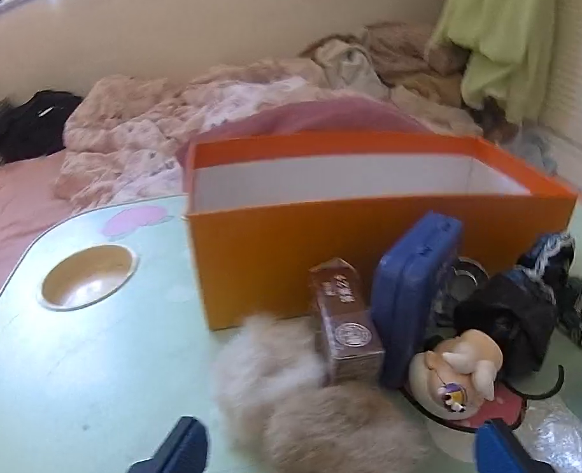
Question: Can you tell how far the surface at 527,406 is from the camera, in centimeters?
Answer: It's 14.7 cm away.

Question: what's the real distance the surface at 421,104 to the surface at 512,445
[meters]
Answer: The distance is about 1.207 m.

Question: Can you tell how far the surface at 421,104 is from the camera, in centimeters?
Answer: Maybe 113.3 cm.

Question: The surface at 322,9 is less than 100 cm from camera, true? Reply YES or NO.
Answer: NO

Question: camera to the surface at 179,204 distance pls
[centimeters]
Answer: Roughly 34.6 cm from the viewpoint.

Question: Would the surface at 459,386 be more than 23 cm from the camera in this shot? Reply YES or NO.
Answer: NO

